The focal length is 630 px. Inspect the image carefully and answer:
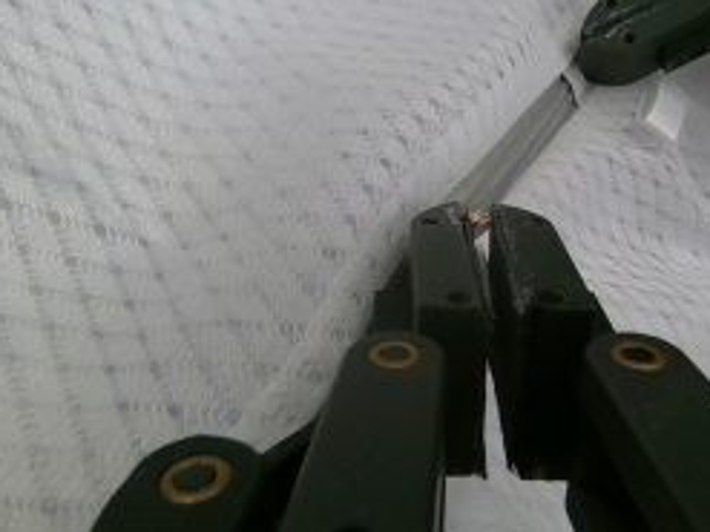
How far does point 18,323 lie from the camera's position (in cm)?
10.7

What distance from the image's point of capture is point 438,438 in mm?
61

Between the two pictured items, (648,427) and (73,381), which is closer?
(648,427)

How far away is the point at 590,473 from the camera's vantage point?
75 mm

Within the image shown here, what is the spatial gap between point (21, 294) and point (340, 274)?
5.7 cm

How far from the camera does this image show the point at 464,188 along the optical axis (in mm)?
151

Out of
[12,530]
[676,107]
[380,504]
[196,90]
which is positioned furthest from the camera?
[676,107]

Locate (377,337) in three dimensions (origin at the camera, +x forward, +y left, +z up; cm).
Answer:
(7.7, -0.3, -0.9)

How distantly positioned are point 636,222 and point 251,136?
4.14 inches

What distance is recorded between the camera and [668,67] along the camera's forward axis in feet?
0.544

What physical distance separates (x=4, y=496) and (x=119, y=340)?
0.028 meters

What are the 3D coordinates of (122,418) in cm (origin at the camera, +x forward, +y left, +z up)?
(11.0, 3.9, -2.6)

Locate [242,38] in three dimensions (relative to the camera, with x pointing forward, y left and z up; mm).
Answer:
(136, 24, 49)

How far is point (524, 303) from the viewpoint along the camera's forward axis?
78 millimetres

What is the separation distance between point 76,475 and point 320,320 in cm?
5.0

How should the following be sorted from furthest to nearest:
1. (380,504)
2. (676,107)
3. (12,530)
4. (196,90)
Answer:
(676,107) > (196,90) > (12,530) > (380,504)

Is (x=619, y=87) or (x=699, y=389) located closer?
(x=699, y=389)

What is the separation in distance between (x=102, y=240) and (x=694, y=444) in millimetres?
99

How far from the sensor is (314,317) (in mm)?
128

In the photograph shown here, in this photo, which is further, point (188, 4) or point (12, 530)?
point (188, 4)

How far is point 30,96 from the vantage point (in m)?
0.115

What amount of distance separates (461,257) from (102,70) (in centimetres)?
7.8

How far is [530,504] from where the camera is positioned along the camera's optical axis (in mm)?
136
